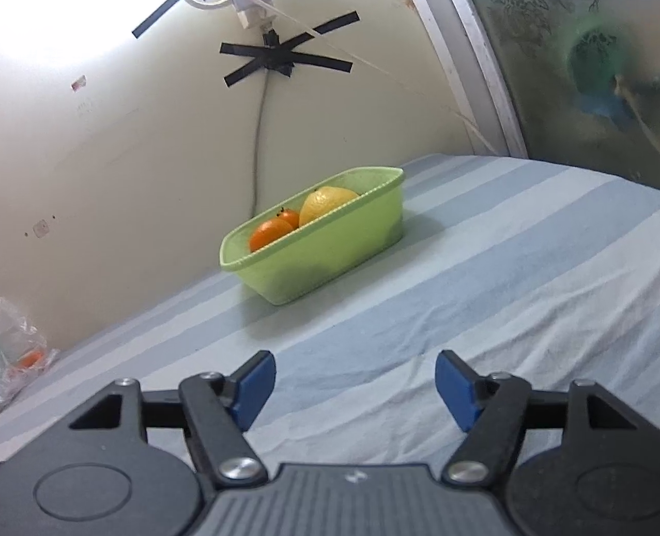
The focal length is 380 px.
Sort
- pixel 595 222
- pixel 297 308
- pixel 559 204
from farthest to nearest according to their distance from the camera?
1. pixel 297 308
2. pixel 559 204
3. pixel 595 222

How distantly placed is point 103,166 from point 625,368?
0.648 metres

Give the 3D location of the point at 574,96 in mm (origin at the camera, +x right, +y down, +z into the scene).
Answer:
(310, -223, 384)

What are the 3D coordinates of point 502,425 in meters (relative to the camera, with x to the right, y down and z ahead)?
(0.034, 0.032, 0.067)

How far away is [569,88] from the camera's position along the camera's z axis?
383 mm

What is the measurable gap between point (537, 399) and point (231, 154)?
552 mm

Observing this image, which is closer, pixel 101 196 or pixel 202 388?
pixel 202 388

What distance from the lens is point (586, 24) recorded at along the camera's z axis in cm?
29.0

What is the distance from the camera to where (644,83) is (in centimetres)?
27.3

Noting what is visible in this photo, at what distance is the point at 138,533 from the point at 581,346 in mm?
160

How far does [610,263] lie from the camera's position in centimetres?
15.5

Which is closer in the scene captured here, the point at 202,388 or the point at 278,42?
the point at 202,388

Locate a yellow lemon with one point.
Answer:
[323, 202]

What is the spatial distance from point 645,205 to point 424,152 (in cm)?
45.9

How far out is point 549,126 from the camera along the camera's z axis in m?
0.463

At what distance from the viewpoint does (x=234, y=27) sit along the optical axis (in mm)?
502

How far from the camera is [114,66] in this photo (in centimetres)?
47.6

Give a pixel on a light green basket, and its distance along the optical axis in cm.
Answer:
[332,250], 27.5 cm

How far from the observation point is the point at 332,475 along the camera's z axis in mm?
55
